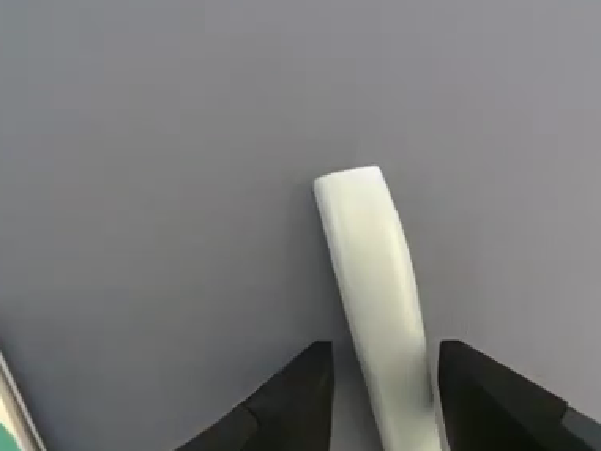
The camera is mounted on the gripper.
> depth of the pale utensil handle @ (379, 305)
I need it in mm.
I'd say 101 mm.
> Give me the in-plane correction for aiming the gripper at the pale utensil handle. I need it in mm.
Translate 2 mm left and 15 mm up.
